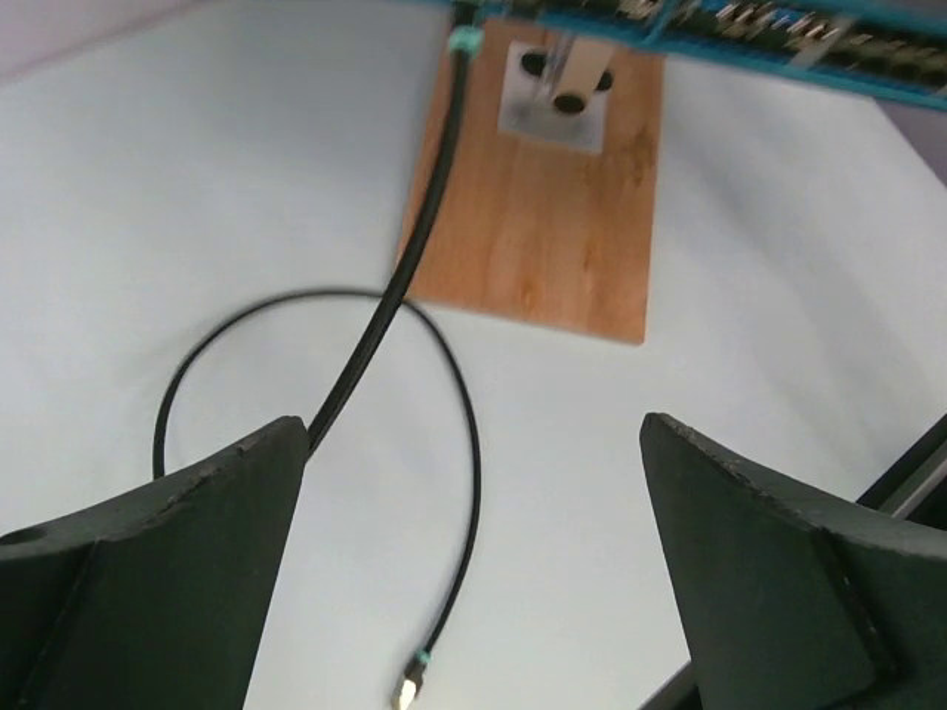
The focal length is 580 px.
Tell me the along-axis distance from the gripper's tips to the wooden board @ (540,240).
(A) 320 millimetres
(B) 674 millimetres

A

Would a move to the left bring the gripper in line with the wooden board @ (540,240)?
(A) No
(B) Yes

A

